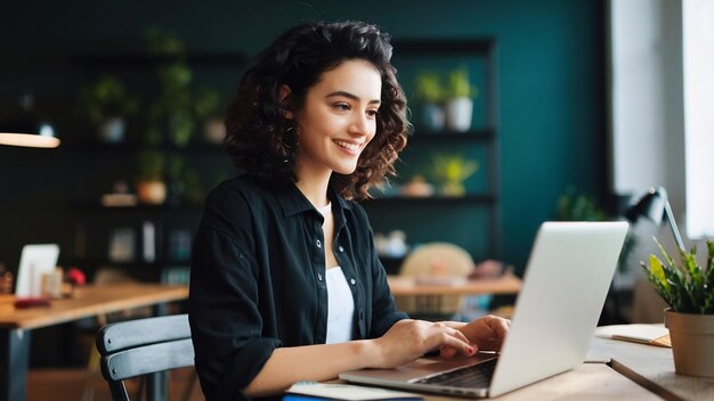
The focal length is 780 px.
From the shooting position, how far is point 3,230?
6375mm

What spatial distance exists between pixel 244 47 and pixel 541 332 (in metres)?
5.51

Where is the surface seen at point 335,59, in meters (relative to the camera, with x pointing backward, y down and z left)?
(-1.71, -0.31, 0.05)

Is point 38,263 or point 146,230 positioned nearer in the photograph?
point 38,263

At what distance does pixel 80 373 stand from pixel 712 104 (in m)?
4.69

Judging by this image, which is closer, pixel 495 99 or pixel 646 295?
pixel 646 295

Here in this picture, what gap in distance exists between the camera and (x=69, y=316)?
3.26 meters

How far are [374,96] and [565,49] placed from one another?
4881 mm

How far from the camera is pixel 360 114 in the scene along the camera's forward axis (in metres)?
1.66

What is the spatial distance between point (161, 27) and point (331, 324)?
5247 millimetres

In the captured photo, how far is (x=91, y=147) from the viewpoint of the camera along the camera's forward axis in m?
6.18

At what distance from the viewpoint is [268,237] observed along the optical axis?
1.59 meters

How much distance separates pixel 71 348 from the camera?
616 cm

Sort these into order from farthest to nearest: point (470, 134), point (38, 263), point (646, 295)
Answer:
point (470, 134) → point (646, 295) → point (38, 263)

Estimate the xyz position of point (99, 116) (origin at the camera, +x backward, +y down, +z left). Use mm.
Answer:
(-6074, -654, 2006)

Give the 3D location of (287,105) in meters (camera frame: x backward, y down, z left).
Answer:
(-1.76, -0.22, 0.16)

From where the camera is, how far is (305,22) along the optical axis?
184 cm

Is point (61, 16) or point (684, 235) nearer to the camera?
point (684, 235)

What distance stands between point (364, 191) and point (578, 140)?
4516 mm

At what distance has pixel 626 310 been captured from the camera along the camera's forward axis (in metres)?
5.38

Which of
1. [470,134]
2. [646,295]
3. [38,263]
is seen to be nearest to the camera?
[38,263]

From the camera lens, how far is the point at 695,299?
1.29 m

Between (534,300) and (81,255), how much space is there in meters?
5.71
